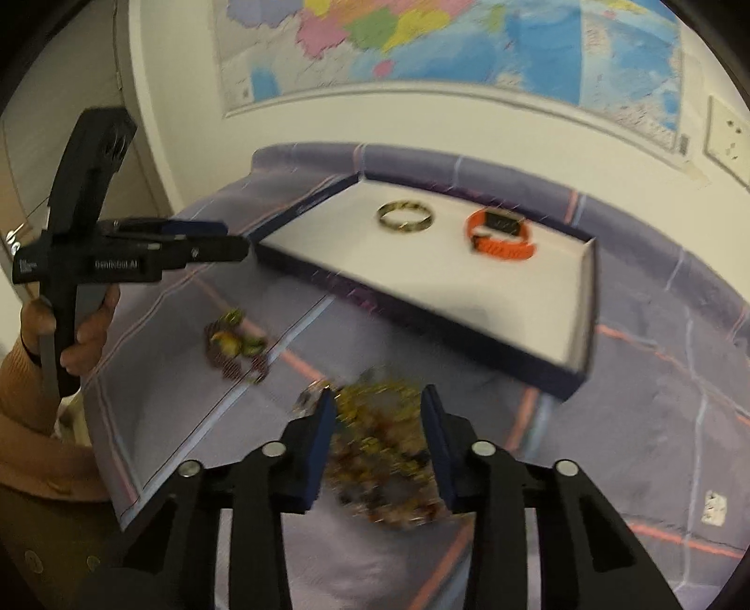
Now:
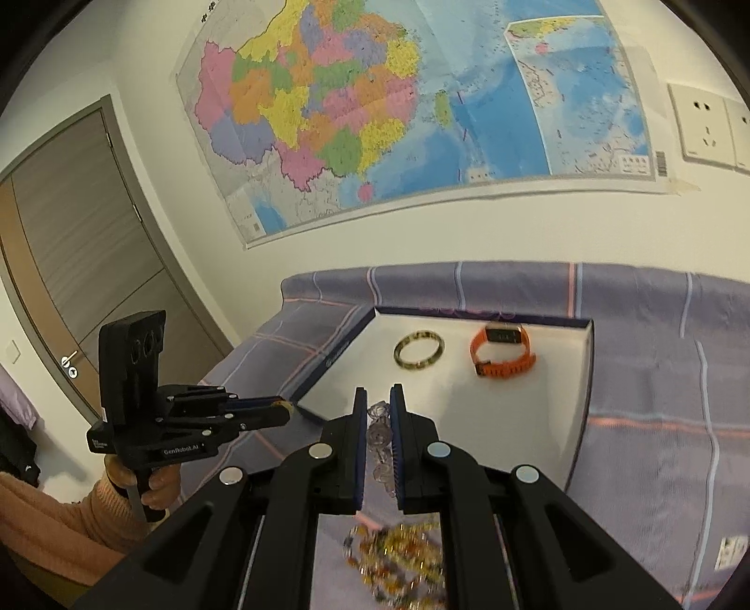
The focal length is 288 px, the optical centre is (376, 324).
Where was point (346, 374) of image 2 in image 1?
[317, 225]
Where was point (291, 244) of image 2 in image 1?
[279, 112]
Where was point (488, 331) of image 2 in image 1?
[486, 214]
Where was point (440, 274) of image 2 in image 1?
[437, 163]
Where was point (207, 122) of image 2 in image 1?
out of view
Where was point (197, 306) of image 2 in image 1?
[154, 182]
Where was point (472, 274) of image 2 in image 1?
[471, 169]
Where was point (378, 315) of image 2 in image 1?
[362, 180]
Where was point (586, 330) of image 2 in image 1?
[587, 243]
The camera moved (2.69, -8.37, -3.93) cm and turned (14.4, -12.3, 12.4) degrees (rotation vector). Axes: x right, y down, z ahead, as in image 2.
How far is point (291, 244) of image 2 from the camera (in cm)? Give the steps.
In image 1: (279, 112)
Lens distortion: too large to triangulate
Depth by eye: about 63.1 cm
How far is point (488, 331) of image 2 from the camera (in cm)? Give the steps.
In image 1: (486, 214)
Lens distortion: too large to triangulate
Depth by eye: about 30.2 cm
